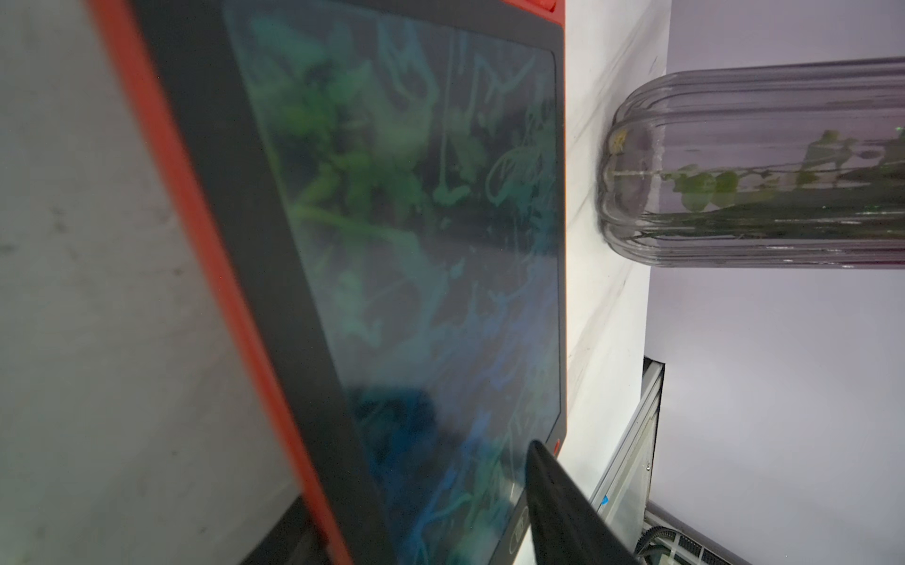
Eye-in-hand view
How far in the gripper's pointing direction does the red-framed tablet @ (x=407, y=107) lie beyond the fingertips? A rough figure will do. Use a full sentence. The red-framed tablet @ (x=407, y=107) lies ahead of the gripper tips, along the gripper axis, by 1 cm.
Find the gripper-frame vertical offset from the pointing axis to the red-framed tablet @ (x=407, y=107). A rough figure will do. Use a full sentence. The up/down move of the end effector in its own frame that lines it up with the red-framed tablet @ (x=407, y=107) is 9 cm up.
